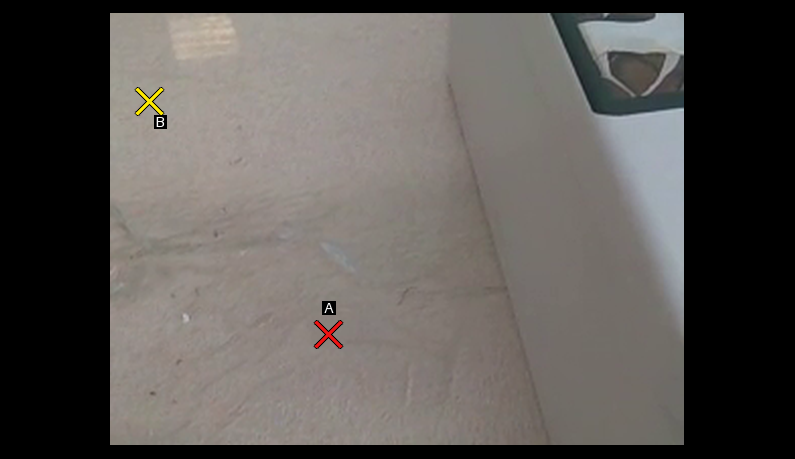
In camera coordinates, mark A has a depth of 7.4 inches.
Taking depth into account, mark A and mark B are 4.3 inches apart.
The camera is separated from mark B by 9.9 inches.
